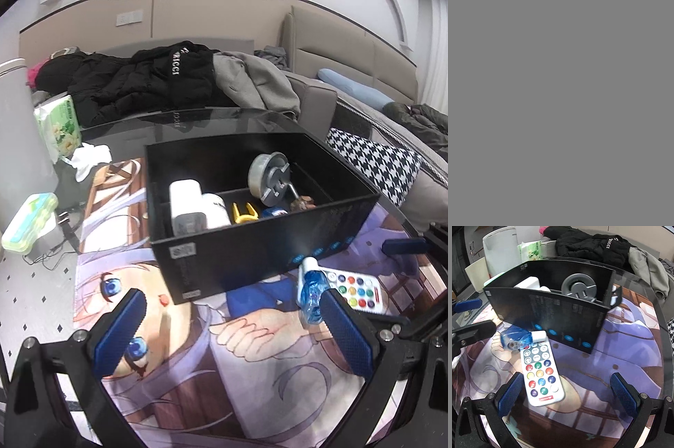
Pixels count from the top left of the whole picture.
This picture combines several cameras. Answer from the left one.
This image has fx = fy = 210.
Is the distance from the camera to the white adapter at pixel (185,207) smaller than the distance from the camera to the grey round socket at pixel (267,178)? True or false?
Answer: true
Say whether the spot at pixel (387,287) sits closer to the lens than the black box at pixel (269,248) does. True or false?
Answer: false
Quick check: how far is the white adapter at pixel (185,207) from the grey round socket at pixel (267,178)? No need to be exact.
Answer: 4 inches
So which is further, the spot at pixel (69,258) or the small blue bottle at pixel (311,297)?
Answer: the spot at pixel (69,258)
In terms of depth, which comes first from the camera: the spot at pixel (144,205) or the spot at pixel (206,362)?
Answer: the spot at pixel (206,362)
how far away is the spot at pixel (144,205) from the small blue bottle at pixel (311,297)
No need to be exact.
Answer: 8 inches
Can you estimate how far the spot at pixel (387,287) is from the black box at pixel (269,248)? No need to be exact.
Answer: 6 inches
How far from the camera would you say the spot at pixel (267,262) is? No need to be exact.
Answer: 6 inches
